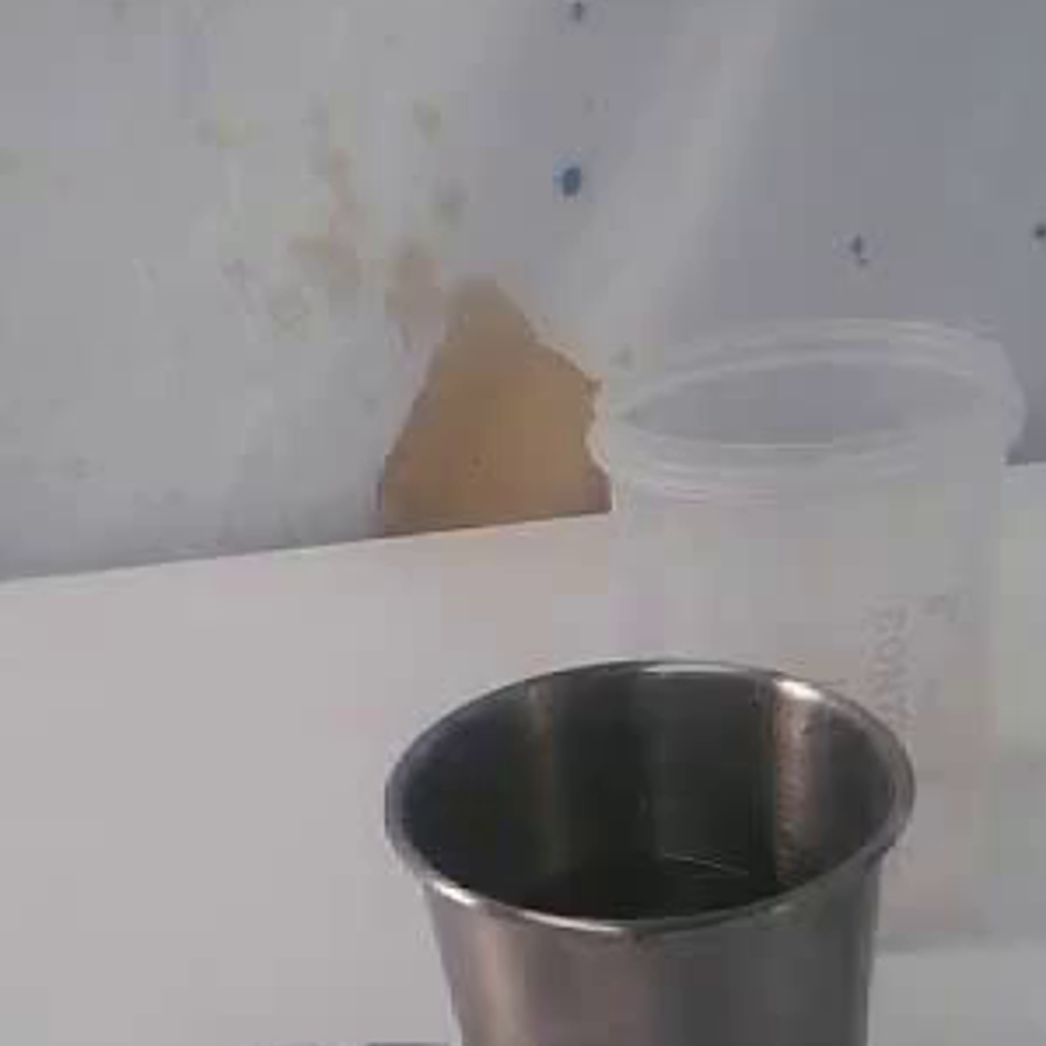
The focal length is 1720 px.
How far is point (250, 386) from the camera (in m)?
0.735
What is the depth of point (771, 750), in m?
0.322
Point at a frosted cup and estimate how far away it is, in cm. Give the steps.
Location: (823, 592)
Endpoints: (615, 569), (991, 610)
Size in pixels = sqrt((991 - 615)^2 + (610 - 569)^2) = 378 px
Physical size: about 9.3 cm
Depth = focal length * physical size / size in pixels = 1720 * 9.3 / 378 = 42.3 cm
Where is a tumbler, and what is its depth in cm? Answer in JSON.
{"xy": [659, 991], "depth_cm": 26.9}
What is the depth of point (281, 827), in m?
0.548
